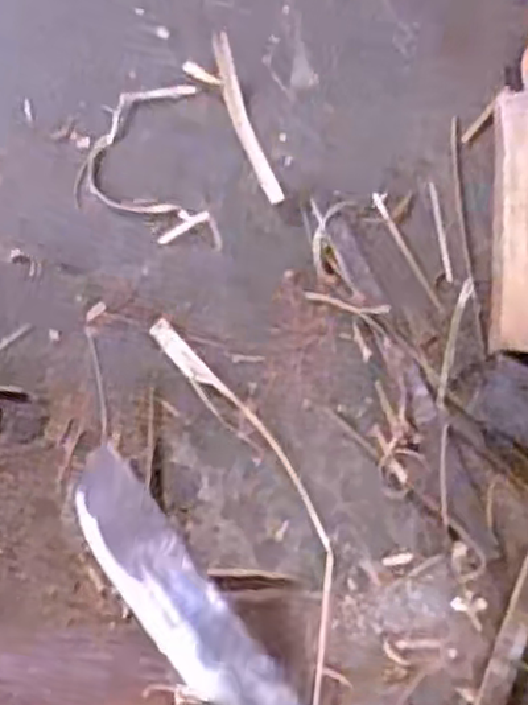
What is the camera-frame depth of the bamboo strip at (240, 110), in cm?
119.0
